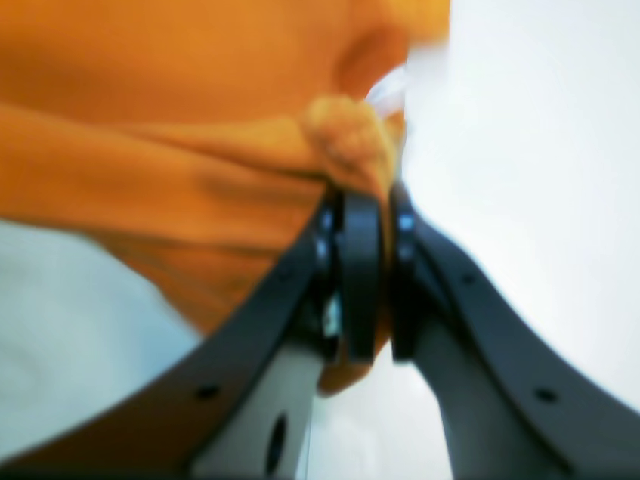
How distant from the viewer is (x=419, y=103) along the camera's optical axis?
0.237 metres

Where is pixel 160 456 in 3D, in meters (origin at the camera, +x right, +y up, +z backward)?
(-0.017, -0.024, -0.048)

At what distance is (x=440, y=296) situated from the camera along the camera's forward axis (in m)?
0.077

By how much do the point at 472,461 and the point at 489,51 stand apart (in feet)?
0.738

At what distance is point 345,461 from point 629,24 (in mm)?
311

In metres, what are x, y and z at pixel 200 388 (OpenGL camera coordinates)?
(-0.016, -0.021, -0.060)

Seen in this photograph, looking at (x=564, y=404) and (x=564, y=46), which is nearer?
(x=564, y=404)

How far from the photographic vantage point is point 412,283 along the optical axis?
0.289ft

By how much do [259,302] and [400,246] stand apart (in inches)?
1.30

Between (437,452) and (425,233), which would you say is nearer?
(425,233)

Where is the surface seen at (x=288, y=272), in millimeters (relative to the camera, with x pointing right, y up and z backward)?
(-6, -7, -87)

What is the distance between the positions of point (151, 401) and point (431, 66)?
0.231 m

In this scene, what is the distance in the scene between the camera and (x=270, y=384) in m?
0.065

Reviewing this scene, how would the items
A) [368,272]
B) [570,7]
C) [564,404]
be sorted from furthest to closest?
[570,7], [368,272], [564,404]

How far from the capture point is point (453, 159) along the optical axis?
235 millimetres

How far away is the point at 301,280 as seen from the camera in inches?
3.29

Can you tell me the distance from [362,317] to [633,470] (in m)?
0.058

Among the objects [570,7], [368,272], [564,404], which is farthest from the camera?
[570,7]

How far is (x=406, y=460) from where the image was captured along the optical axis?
0.846 feet

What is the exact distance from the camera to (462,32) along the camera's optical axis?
0.748 feet

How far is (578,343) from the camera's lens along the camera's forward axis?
22.8 centimetres

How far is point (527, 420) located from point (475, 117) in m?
0.214

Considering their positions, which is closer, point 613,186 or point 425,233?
point 425,233
